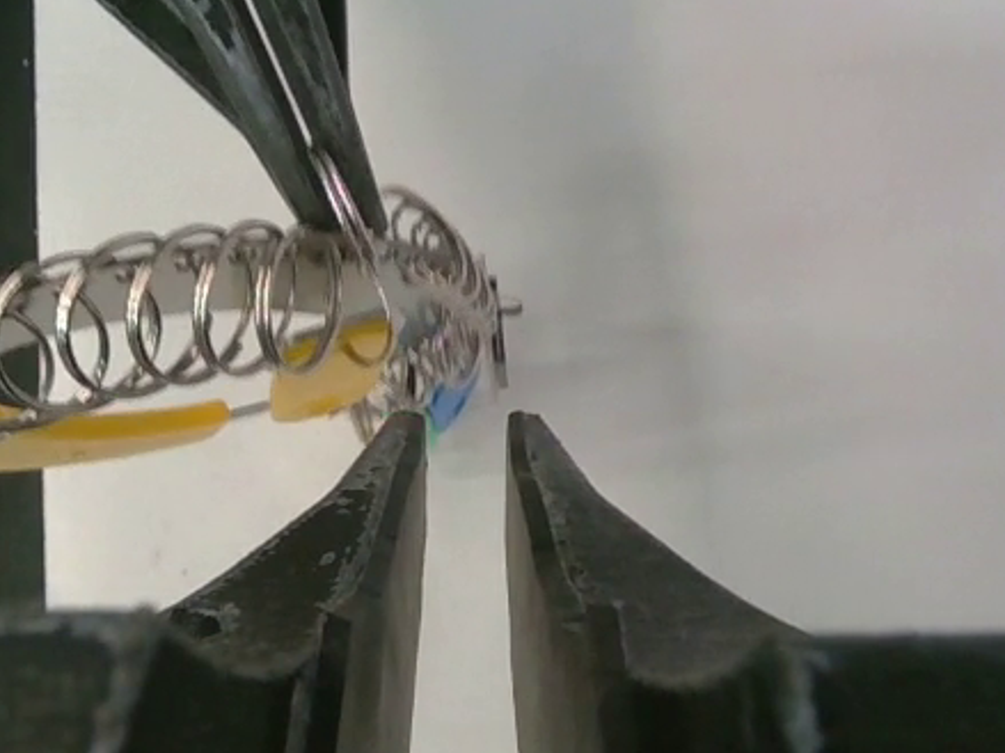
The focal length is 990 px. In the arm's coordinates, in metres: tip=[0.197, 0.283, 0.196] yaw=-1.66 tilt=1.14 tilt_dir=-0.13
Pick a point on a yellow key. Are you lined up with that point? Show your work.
Yellow key: pixel (314, 394)
Where the gripper would land, going straight down: (408, 509)
Error right in the image ≈ -0.023 m
Error up in the image ≈ 0.007 m
Image right, in the arm's axes = (cos(yaw), sin(yaw)) = (cos(-1.66), sin(-1.66)) = (-0.089, -0.996)
Image up, in the arm's axes = (-sin(yaw), cos(yaw)) = (0.996, -0.089)
Move = error right × image right + error up × image up = -0.023 × (-0.089, -0.996) + 0.007 × (0.996, -0.089) = (0.009, 0.022) m
New position = tip + move = (0.197, 0.283) + (0.009, 0.022) = (0.206, 0.305) m
Distance to move = √(0.009² + 0.022²) = 0.024 m
Lined up (within 0.02 m)? 0.024 ≥ 0.02, so no
